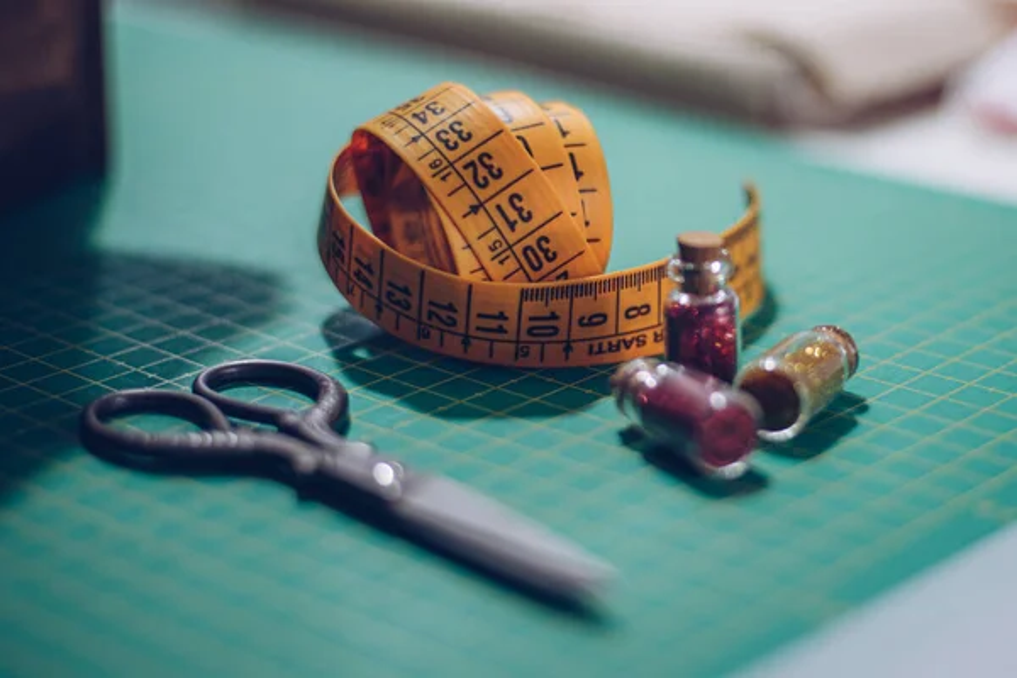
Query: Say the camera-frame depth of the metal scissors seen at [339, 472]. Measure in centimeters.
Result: 37.1 cm from the camera.
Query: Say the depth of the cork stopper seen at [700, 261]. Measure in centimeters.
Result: 40.8 cm from the camera.
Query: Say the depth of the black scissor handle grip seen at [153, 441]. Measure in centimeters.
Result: 38.1 cm from the camera.
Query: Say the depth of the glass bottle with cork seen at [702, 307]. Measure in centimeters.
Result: 41.4 cm from the camera.
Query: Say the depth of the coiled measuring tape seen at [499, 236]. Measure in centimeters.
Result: 43.8 cm from the camera.
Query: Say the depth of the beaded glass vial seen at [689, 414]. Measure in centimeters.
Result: 38.5 cm from the camera.
